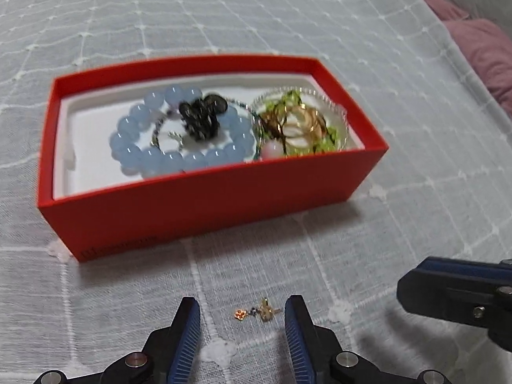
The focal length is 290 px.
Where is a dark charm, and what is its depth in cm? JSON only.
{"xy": [200, 114], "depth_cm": 13.8}
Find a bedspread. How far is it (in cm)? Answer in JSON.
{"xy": [457, 185], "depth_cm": 23.2}
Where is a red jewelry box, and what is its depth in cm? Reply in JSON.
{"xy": [128, 215], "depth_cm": 12.0}
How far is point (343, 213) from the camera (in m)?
0.188
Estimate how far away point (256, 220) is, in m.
0.171
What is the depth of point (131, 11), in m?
0.309
